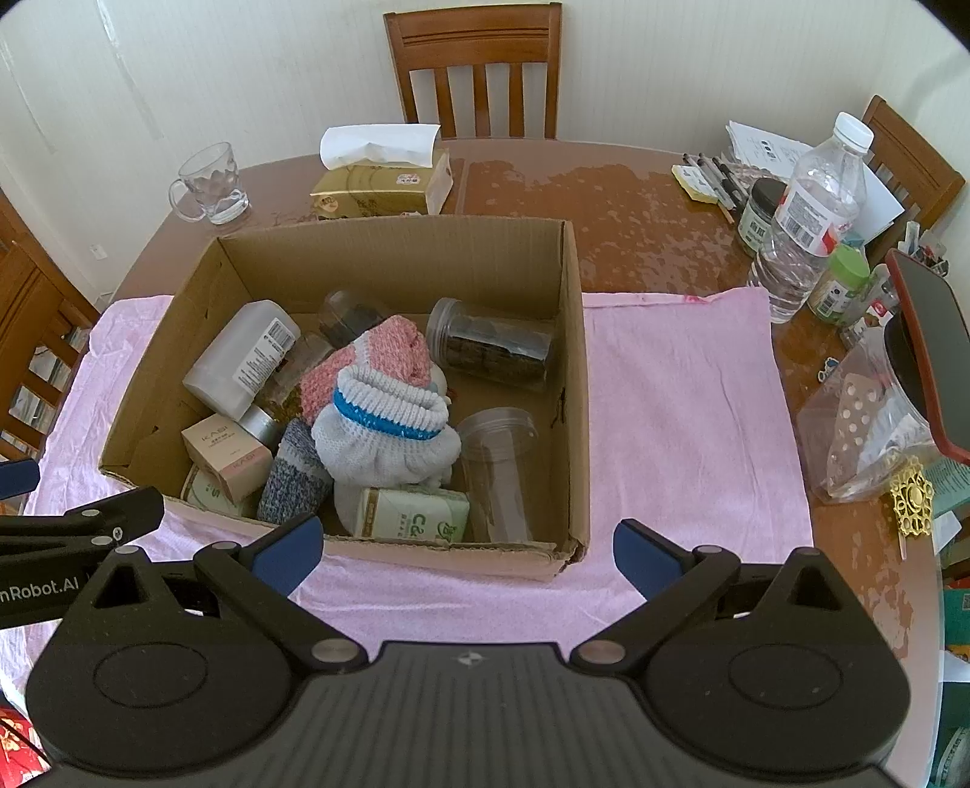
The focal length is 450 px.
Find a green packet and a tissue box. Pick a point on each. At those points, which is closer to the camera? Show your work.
Green packet: pixel (412, 514), depth ≈ 25.6 cm
Tissue box: pixel (383, 182), depth ≈ 41.5 cm
Compare the depths: 25.6 < 41.5
Answer: green packet
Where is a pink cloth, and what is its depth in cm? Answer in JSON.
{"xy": [683, 388], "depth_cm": 33.6}
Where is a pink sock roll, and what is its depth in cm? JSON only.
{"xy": [389, 353], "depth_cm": 26.2}
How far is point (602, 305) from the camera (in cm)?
38.2
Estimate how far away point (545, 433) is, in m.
0.327
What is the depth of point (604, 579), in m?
0.274
